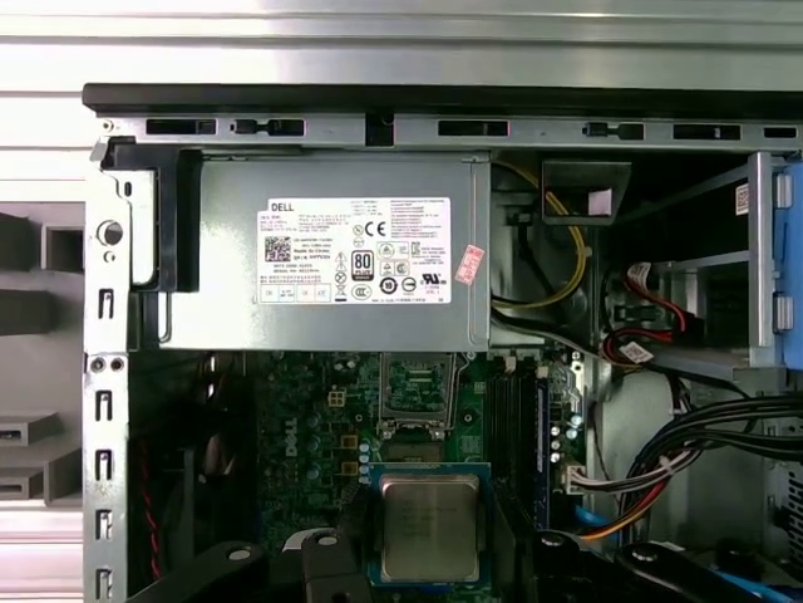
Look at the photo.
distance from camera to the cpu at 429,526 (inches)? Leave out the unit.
5.9
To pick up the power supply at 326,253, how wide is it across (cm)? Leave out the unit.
10.8
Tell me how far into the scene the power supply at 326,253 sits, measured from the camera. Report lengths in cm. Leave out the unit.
19.9
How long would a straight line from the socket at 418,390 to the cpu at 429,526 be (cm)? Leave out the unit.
19.3
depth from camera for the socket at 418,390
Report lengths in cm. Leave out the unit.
34.1
